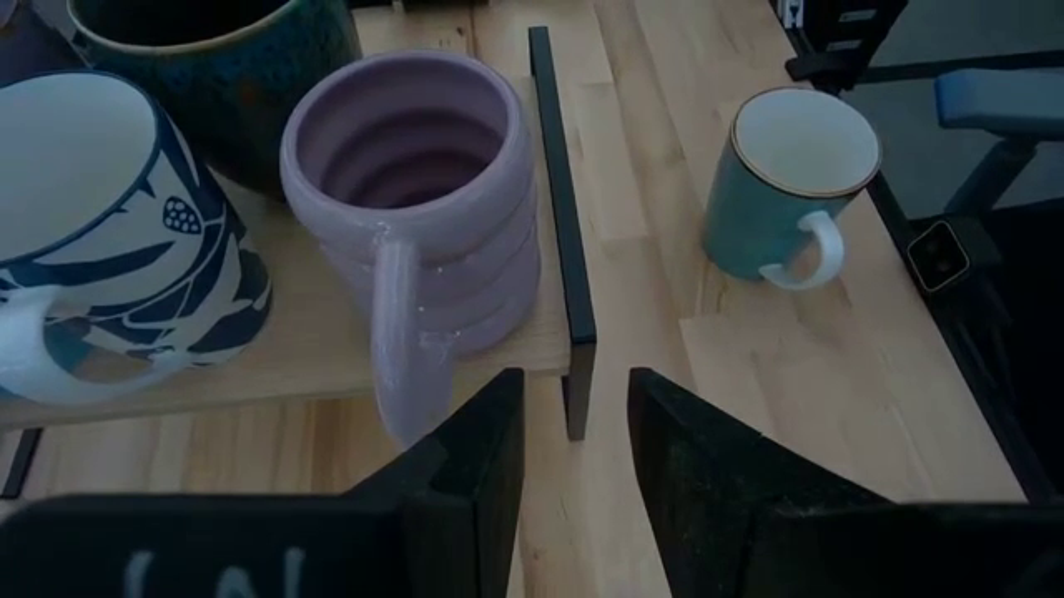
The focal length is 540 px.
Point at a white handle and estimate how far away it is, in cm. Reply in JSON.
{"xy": [815, 223], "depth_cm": 34.2}
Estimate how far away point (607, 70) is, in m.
0.550
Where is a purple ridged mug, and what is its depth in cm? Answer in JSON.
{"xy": [408, 168], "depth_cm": 23.2}
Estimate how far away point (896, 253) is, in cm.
44.1
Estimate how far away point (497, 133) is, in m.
0.204
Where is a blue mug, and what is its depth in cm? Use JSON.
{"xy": [803, 151], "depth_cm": 34.8}
